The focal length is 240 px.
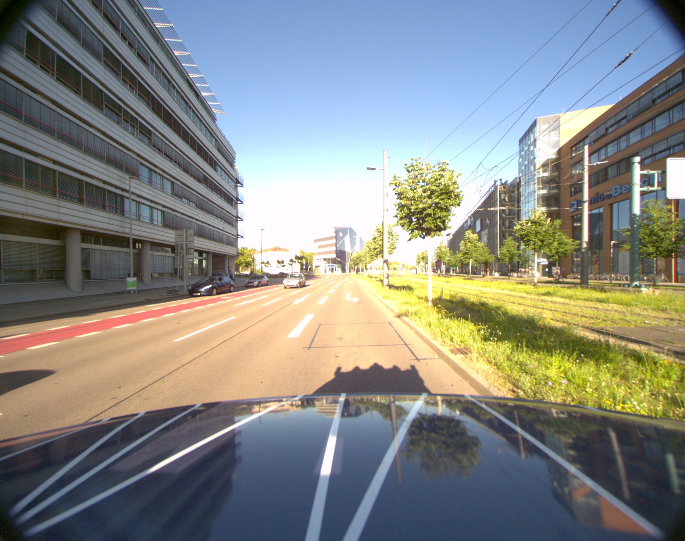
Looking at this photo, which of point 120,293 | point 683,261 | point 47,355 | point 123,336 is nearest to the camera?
point 47,355

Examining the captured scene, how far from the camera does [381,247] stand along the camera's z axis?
1928 cm

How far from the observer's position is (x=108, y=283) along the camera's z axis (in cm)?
1740

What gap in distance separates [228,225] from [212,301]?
26.3 metres

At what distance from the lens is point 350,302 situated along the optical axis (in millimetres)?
12627

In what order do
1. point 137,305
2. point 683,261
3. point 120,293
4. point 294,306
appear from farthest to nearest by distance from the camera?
point 683,261
point 120,293
point 137,305
point 294,306

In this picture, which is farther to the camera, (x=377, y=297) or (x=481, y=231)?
(x=481, y=231)

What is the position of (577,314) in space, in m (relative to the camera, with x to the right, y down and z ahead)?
(9.17, 1.61, 9.43)

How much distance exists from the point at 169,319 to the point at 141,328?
148 centimetres

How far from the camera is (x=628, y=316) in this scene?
902 cm

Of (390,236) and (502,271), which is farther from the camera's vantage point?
(502,271)

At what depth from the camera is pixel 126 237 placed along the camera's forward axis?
18.0 metres

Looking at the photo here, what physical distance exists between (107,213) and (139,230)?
106 inches

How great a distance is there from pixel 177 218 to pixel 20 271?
12.9 meters

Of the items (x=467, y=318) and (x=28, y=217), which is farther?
(x=28, y=217)

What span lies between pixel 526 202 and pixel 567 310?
49.9 metres

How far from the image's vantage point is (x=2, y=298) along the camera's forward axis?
1144 centimetres

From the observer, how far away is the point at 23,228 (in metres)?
12.8

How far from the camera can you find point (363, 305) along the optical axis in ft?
37.2

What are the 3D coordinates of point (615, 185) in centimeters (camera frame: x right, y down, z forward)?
(3611, -1162, 3199)

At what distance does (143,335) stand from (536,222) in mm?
25208

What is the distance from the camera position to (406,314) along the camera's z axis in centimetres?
720

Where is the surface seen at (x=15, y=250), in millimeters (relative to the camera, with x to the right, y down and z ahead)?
(-16890, -1188, 12392)
